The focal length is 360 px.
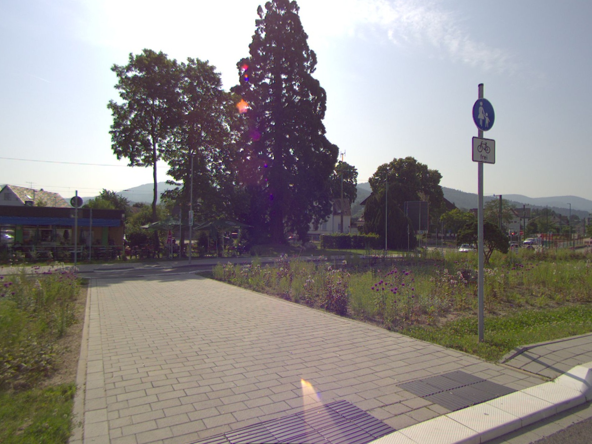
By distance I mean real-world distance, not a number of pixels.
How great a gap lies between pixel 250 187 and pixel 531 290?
112 ft

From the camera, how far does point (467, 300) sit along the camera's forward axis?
8163mm

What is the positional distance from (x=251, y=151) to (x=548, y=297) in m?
33.1

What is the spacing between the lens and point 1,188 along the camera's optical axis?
241ft

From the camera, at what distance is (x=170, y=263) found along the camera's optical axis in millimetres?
20260

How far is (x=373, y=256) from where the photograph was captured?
56.5 ft

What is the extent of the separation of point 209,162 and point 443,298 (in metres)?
27.1

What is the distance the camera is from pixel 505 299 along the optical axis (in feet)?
28.2

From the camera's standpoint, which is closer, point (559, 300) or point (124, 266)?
point (559, 300)

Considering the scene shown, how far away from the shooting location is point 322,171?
134ft

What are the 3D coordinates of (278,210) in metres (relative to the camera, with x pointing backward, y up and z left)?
(-41.74, 1.28, 2.01)

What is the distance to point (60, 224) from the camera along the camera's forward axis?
27.2 metres

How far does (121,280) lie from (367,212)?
4253cm

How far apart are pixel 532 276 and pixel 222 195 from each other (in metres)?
21.3

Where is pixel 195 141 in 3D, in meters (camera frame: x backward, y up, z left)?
(-27.69, 5.95, 7.73)

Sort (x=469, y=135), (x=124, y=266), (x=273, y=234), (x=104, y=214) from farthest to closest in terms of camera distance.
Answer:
(x=273, y=234)
(x=104, y=214)
(x=124, y=266)
(x=469, y=135)

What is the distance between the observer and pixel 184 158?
28.7 m

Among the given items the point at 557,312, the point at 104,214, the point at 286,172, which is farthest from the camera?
the point at 286,172

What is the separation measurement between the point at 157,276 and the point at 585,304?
490 inches

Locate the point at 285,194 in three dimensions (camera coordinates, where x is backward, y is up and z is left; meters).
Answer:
(-39.05, 2.87, 1.14)

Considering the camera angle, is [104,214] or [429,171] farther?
[429,171]

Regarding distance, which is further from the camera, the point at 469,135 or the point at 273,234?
the point at 273,234

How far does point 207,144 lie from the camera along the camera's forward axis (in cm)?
3337
